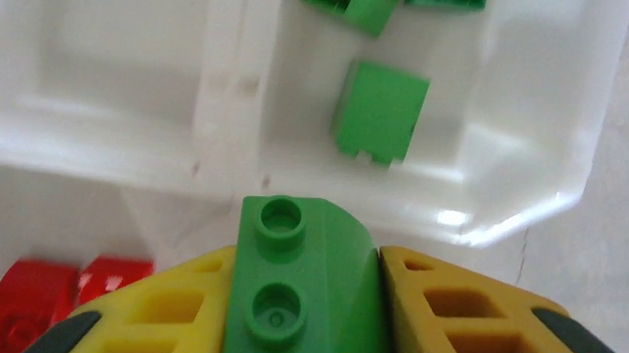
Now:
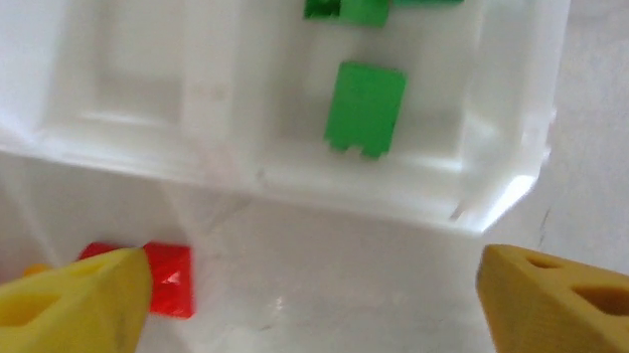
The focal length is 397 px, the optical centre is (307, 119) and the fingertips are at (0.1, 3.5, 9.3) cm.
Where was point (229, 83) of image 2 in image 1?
[262, 73]
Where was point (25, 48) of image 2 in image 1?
out of view
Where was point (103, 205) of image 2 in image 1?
[38, 214]
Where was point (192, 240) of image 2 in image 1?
[156, 254]
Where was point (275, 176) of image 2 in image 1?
[279, 183]
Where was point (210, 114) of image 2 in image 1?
[234, 109]
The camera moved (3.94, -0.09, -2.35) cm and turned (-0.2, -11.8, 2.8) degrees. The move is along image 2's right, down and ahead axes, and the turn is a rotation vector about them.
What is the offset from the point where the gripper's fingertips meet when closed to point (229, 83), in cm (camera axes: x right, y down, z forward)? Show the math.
Same point in image 1: (262, 73)
Lens distortion: small
Without the rotation = (262, 73) rotated by (0.2, 11.8, -2.8) degrees = (342, 72)
Shift in x = 342 − 229 = 113 px
Pixels from centre = 342 − 307 = 35 px
Depth = (focal length × move right − pixels from centre × move ahead) / shift = (397 × 3.94 − 35 × (-2.35)) / 113 = (1564.18 − (-82.25)) / 113 = 1646.43 / 113 = 14.6 cm
Right of the camera = (x − centre x) × depth / focal length = (229 − 307) × 14.6 / 397 = -2.9 cm
Down from the camera = (y − centre y) × depth / focal length = (83 − 119) × 14.6 / 397 = -1.3 cm
From the fingertips = (right, down, depth) − fingertips = (-2.9, -1.3, 14.6) − (0.1, 3.5, 9.3) = (-3.0, -4.8, 5.3) cm
Between the fingers? no
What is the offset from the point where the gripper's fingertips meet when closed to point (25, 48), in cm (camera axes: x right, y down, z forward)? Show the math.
Same point in image 1: out of view, so can't triangulate
Estimated depth ≈ 19.4 cm
Right of the camera ≈ -14.0 cm
Down from the camera ≈ -3.5 cm
From the fingertips = (right, down, depth) − fingertips = (-14.0, -3.5, 19.4) − (0.1, 3.5, 9.3) = (-14.1, -7.0, 10.1) cm
Between the fingers? no
